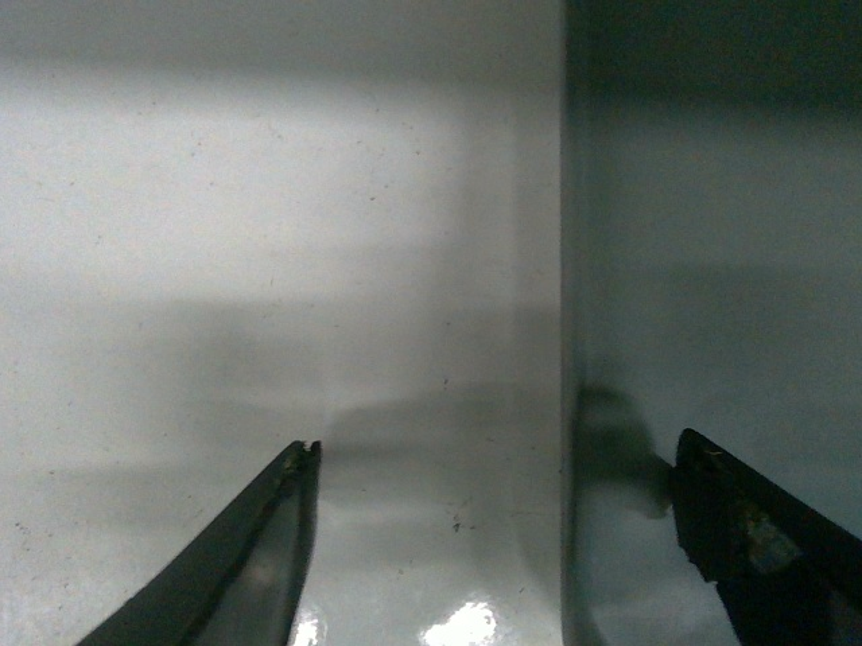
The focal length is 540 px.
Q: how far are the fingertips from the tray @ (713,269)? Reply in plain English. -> About 59 mm.
